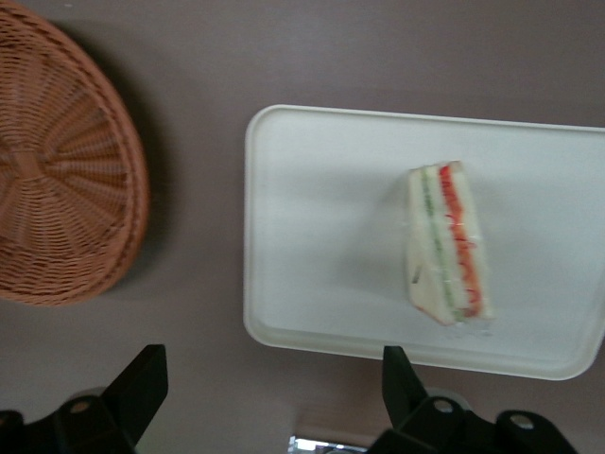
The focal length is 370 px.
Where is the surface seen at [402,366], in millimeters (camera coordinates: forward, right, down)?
(125, 33, 46)

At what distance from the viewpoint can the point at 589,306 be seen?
0.37 metres

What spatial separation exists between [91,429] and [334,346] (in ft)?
1.16

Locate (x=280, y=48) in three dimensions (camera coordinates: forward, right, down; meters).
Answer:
(0.332, -0.023, -0.167)

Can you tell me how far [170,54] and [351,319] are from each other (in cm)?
32.8

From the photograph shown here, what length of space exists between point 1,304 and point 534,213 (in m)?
0.63

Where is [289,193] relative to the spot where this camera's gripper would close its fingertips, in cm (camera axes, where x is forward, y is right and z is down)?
(21.0, -0.4, -9.2)

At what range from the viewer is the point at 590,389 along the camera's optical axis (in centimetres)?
40.6

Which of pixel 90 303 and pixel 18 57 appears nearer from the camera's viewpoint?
pixel 18 57

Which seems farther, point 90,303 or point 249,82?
point 90,303

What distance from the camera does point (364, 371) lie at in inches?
17.13

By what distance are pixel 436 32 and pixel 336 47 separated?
0.09 m

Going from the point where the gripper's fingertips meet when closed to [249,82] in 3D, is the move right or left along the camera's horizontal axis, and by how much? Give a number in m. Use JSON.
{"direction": "left", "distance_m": 0.041}

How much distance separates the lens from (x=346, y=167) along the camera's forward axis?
1.177ft

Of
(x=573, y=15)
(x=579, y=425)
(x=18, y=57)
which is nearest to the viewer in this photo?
(x=573, y=15)

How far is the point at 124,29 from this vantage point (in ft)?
1.12

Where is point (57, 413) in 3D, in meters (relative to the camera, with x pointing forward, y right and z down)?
(0.101, -0.068, 0.050)

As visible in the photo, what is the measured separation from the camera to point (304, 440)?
1.565ft

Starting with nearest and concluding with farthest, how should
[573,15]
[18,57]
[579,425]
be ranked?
1. [573,15]
2. [18,57]
3. [579,425]

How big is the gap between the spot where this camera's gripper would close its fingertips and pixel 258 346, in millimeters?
294

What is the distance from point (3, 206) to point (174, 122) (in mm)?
223

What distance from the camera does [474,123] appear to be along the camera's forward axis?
0.33 m

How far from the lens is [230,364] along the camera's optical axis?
0.46 meters

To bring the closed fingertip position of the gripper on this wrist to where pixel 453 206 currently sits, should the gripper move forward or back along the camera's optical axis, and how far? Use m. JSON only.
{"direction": "forward", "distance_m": 0.139}

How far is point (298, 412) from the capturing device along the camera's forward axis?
0.47 m

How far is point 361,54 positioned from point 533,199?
0.692 ft

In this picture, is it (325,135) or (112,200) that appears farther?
(112,200)
